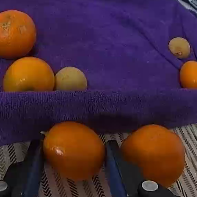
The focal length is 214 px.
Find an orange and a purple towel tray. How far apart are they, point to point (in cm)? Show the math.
Orange: at (74, 155), depth ≈ 10.6 cm
Purple towel tray: at (112, 104), depth ≈ 12.9 cm
Offset across the image ≈ 3.4 cm
Depth offset = 12.9 - 10.6 = 2.3 cm
Distance = √(offset across the image² + depth offset²) = √(3.4² + 2.3²) = 4.1 cm
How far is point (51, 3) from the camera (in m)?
0.245
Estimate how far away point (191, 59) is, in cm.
24.0
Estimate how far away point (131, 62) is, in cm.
20.8
